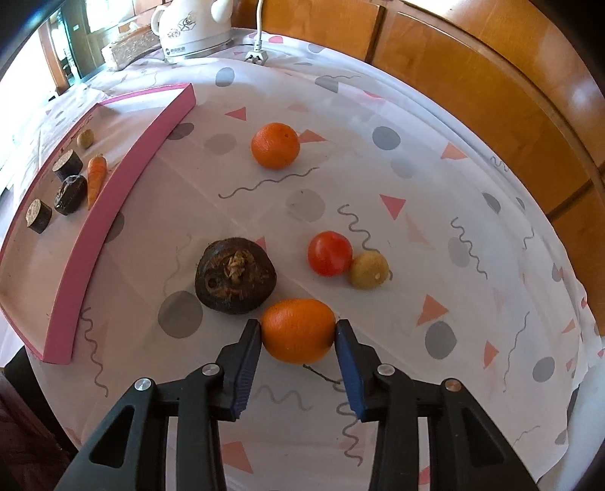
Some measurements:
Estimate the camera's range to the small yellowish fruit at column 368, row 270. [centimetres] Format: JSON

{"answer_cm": 14}

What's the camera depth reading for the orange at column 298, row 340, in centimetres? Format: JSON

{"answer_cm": 11}

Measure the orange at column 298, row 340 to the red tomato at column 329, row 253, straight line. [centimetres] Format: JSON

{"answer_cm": 6}

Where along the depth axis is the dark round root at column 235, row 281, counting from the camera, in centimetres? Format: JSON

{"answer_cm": 12}

